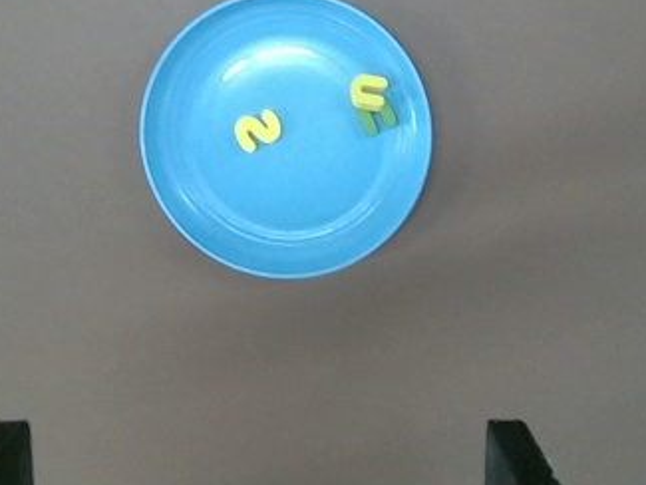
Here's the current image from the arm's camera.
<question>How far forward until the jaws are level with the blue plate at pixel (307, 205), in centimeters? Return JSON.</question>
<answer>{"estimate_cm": 38.1}</answer>
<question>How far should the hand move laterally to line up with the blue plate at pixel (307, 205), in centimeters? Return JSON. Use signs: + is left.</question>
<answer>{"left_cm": -0.7}</answer>
